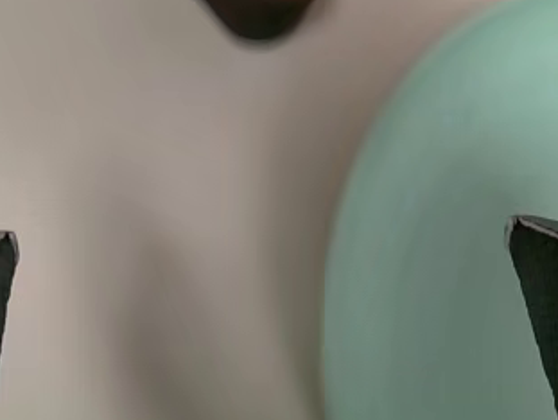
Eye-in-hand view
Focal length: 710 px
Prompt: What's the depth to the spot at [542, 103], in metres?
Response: 0.190 m.

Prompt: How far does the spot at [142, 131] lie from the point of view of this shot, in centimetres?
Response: 16.5 cm.

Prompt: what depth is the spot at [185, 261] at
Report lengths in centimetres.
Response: 15.8 cm.

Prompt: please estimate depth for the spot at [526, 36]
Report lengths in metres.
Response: 0.193 m.

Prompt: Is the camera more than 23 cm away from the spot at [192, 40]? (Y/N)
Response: N.

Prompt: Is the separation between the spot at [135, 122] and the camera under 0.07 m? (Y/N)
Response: N.

